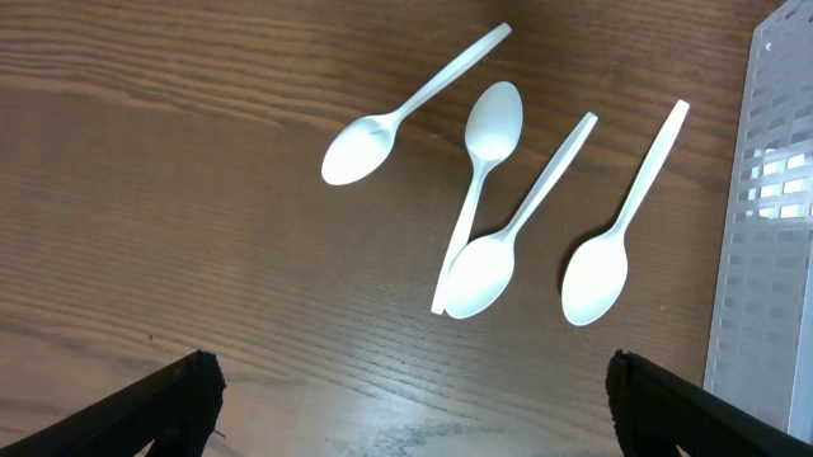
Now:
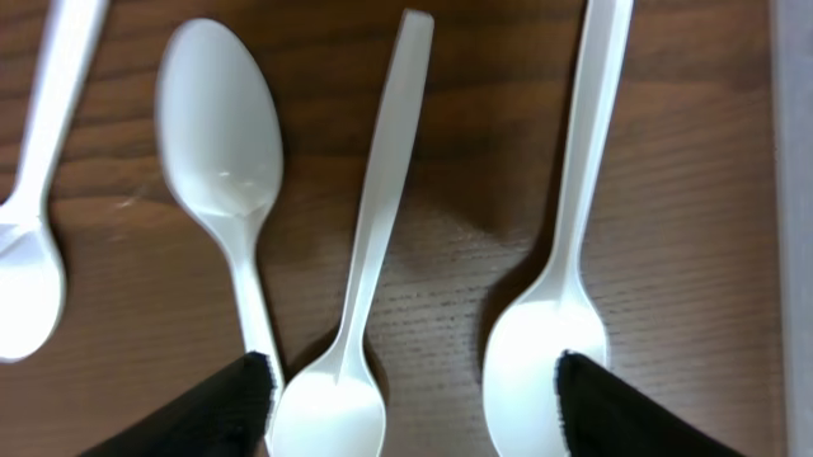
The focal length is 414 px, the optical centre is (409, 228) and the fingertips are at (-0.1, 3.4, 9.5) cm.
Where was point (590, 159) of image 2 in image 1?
[642, 191]
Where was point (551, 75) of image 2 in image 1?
[635, 155]
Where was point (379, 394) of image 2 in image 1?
[514, 262]
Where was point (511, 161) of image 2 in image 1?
[608, 182]
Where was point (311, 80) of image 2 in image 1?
[540, 121]
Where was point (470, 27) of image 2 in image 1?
[610, 127]
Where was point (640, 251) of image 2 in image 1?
[650, 241]
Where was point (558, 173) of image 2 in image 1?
[627, 193]
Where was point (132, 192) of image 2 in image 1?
[439, 132]
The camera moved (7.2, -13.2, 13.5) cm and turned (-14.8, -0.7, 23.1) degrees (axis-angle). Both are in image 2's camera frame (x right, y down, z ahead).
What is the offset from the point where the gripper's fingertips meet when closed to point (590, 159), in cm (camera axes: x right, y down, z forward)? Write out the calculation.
Same point in image 1: (642, 191)
Lens distortion: small
Without the rotation = (642, 191) rotated by (14.8, 0.7, -23.1) degrees = (611, -21)
Shift in y = -21 - 159 = -180 px
Pixels from centre = -21 - 228 = -249 px
Depth = (focal length × move down - pixels from centre × move ahead) / shift = (414 × (-13.2) - (-249) × 13.5) / (-180) = (-5464.8 - (-3361.5)) / (-180) = -2103.3 / (-180) = 11.7 cm
Right of the camera = (x - centre x) × depth / focal length = (590 - 409) × 11.7 / 414 = 5.1 cm
Down from the camera = (y - centre y) × depth / focal length = (159 - 228) × 11.7 / 414 = -1.9 cm
From the fingertips = (right, down, depth) - fingertips = (5.1, -1.9, 11.7) - (-0.1, 3.4, 9.5) = (5.2, -5.3, 2.2) cm
Between the fingers? no
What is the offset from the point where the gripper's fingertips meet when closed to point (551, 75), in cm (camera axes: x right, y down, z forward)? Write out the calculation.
Same point in image 1: (635, 155)
Lens distortion: small
Without the rotation = (635, 155) rotated by (14.8, 0.7, -23.1) degrees = (593, -60)
Shift in y = -60 - 75 = -135 px
Pixels from centre = -60 - 228 = -288 px
Depth = (focal length × move down - pixels from centre × move ahead) / shift = (414 × (-13.2) - (-288) × 13.5) / (-135) = (-5464.8 - (-3888)) / (-135) = -1576.8 / (-135) = 11.7 cm
Right of the camera = (x - centre x) × depth / focal length = (551 - 409) × 11.7 / 414 = 4.0 cm
Down from the camera = (y - centre y) × depth / focal length = (75 - 228) × 11.7 / 414 = -4.3 cm
From the fingertips = (right, down, depth) - fingertips = (4.0, -4.3, 11.7) - (-0.1, 3.4, 9.5) = (4.1, -7.7, 2.2) cm
Between the fingers? no
